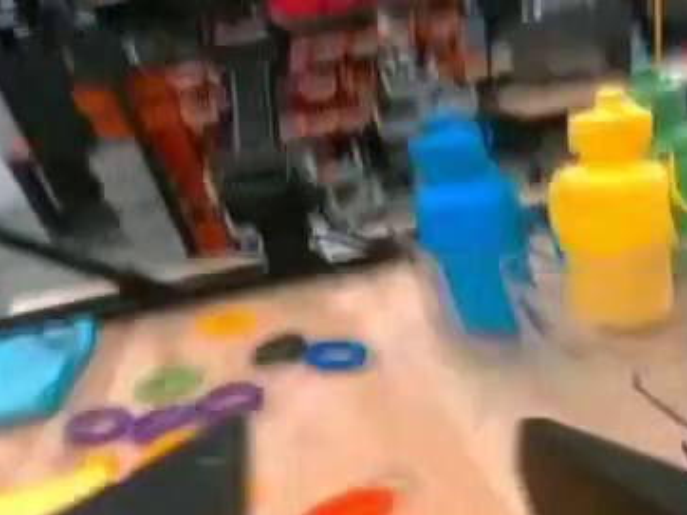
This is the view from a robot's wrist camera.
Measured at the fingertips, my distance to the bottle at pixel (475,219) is 41 centimeters.
